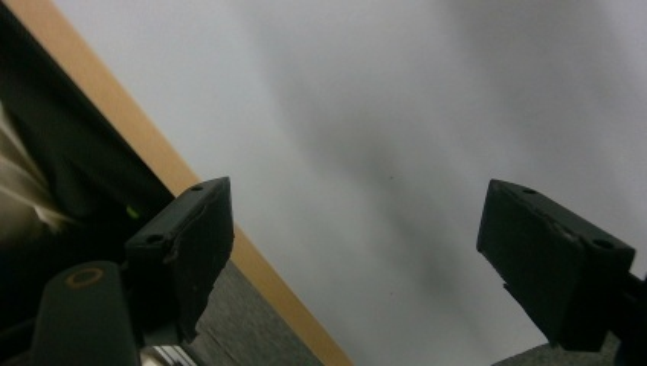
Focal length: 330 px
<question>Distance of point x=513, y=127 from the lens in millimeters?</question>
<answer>139 millimeters</answer>
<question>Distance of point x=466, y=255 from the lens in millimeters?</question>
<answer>161 millimeters</answer>
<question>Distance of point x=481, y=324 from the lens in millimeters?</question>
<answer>172 millimeters</answer>
